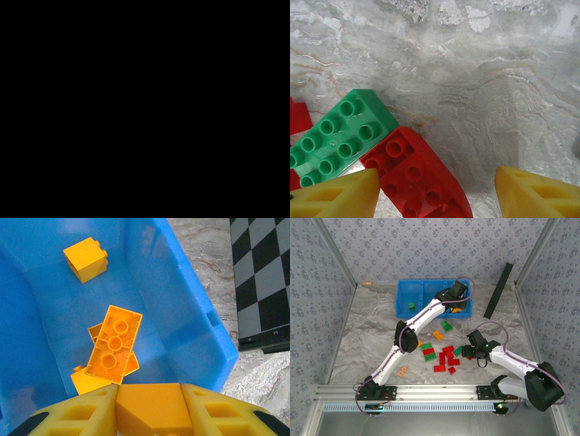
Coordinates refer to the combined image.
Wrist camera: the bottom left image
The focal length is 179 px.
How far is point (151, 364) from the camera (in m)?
0.219
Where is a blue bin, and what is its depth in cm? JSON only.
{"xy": [181, 322], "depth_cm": 16.1}
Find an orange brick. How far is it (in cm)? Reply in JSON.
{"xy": [151, 413], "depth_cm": 7.2}
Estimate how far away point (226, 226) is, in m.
0.306
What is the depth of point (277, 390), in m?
0.242
